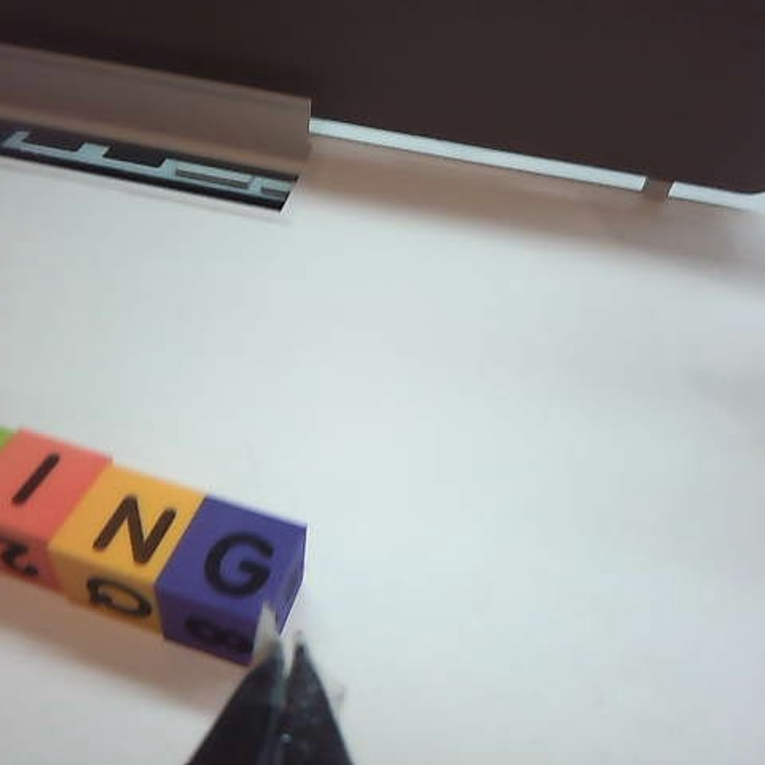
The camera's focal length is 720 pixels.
The yellow block has a width of 2.0in.
